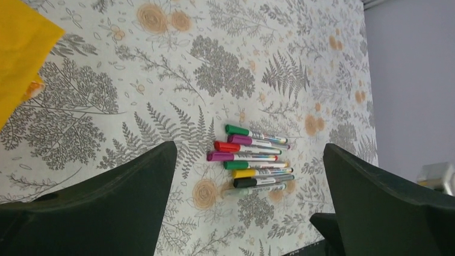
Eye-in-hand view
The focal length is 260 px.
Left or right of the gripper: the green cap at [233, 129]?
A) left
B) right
A
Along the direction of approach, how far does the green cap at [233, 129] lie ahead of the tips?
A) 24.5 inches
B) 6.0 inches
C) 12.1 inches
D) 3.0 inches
B
